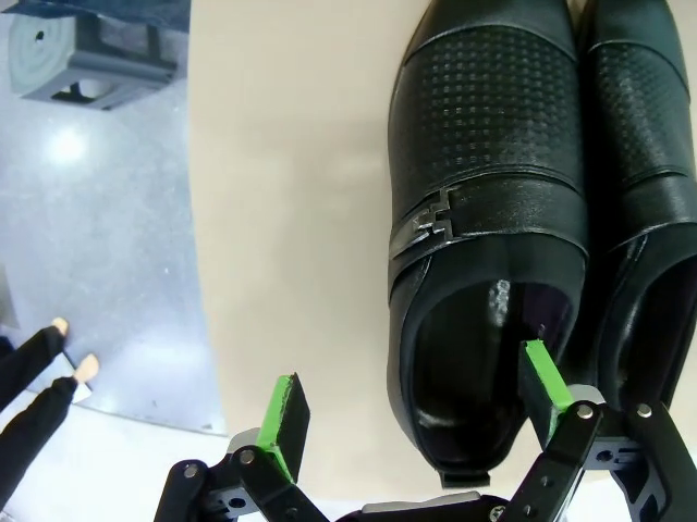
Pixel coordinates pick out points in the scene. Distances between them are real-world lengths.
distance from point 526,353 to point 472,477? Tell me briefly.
0.07 m or so.
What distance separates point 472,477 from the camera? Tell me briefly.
I'd estimate 0.15 m.
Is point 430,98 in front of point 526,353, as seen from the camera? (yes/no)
no
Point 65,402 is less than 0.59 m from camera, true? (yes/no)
no
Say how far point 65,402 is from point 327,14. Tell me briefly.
That's roughly 1.73 m.
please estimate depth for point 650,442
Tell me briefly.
0.07 m or so.
